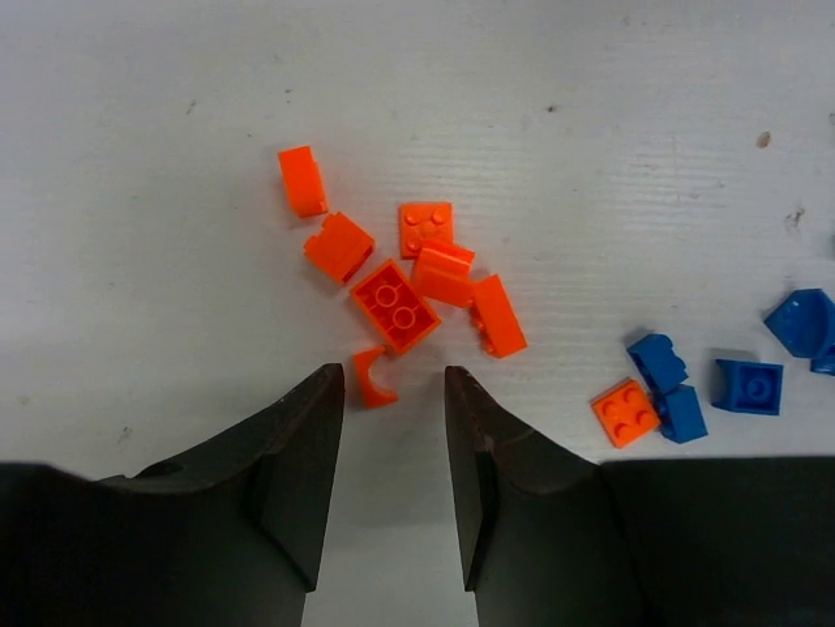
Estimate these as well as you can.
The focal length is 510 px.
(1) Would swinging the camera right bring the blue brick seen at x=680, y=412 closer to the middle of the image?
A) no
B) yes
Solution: B
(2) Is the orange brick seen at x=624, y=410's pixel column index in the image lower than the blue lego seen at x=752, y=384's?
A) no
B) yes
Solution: B
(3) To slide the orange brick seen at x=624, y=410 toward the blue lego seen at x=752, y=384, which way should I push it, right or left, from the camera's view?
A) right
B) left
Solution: A
